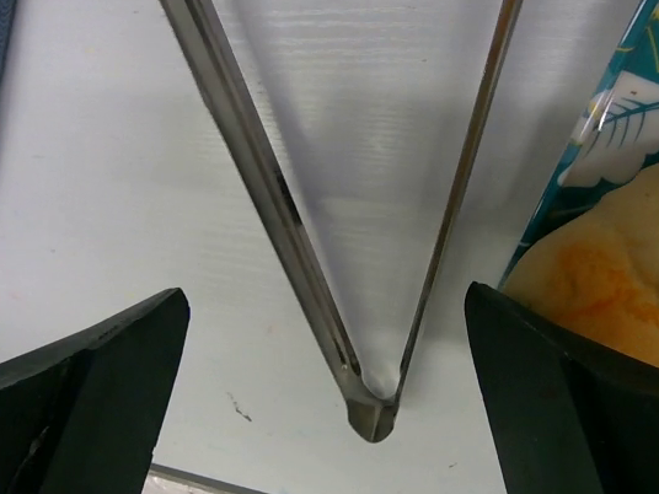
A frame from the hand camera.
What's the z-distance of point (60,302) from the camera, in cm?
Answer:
25.7 cm
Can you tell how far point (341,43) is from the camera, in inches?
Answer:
5.8 in
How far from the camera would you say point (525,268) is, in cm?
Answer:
13.3 cm
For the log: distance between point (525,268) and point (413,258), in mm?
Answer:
55 mm
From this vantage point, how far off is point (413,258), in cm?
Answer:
18.3 cm
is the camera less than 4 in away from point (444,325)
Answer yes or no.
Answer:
no
